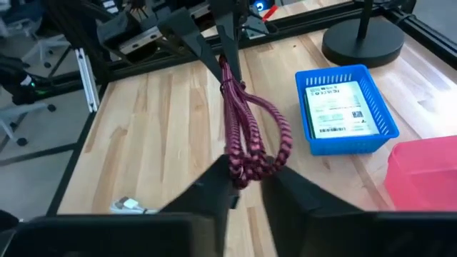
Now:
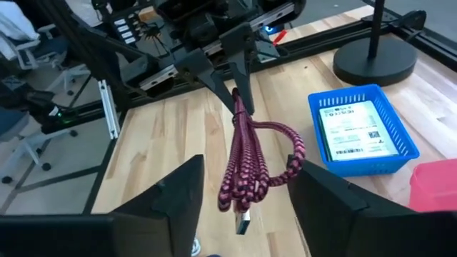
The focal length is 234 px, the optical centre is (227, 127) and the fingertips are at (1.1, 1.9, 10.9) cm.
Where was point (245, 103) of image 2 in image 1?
[233, 71]
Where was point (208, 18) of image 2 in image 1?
out of view
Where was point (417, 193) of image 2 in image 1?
[393, 171]
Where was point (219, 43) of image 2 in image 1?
[207, 4]
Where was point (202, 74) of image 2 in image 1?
[187, 36]
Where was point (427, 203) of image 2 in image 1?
[402, 180]
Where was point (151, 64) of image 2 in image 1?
[131, 24]
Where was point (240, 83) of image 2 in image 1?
[227, 48]
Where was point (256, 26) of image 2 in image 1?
out of view
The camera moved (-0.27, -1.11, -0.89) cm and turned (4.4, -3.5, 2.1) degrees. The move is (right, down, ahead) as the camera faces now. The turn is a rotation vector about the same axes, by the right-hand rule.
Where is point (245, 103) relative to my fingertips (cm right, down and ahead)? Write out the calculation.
Match in image 1: (233, 71)
Lens distortion: small
Corrected for the turn = (233, 71) rotated by (-4.4, 3.5, -2.1) degrees = (245, 89)
Disparity in y = 89 − 103 = -14 px
Pixels from centre = 89 − 127 = -38 px
Depth = (focal length × move down − pixels from centre × move ahead) ÷ disparity = (234 × (-1.11) − (-38) × (-0.89)) ÷ (-14) = (-259.74 − 33.82) ÷ (-14) = -293.56 ÷ (-14) = 21.0 cm
Right of the camera = (x − centre x) × depth ÷ focal length = (245 − 227) × 21.0 ÷ 234 = 1.6 cm
Down from the camera = (y − centre y) × depth ÷ focal length = (103 − 127) × 21.0 ÷ 234 = -2.2 cm
Offset = (right, down, depth) − fingertips = (1.6, -2.2, 21.0) − (1.1, 1.9, 10.9) = (0.5, -4.1, 10.1) cm
Is that point where the fingertips would close? no
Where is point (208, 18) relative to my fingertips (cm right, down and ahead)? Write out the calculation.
Match in image 1: out of view, so can't triangulate
Estimated depth ≈ 20.7 cm
Right of the camera = (x − centre x) × depth ÷ focal length = (208 − 227) × 20.7 ÷ 234 = -1.7 cm
Down from the camera = (y − centre y) × depth ÷ focal length = (18 − 127) × 20.7 ÷ 234 = -9.6 cm
Offset = (right, down, depth) − fingertips = (-1.7, -9.6, 20.7) − (1.1, 1.9, 10.9) = (-2.8, -11.5, 9.8) cm
Is that point where the fingertips would close? no
